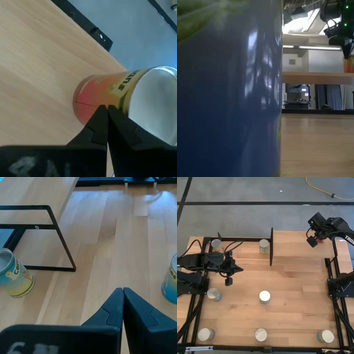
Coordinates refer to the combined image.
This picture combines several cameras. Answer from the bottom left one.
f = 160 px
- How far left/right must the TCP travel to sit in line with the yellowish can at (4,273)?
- 206mm to the left
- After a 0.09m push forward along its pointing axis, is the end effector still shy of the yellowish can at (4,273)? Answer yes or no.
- Yes
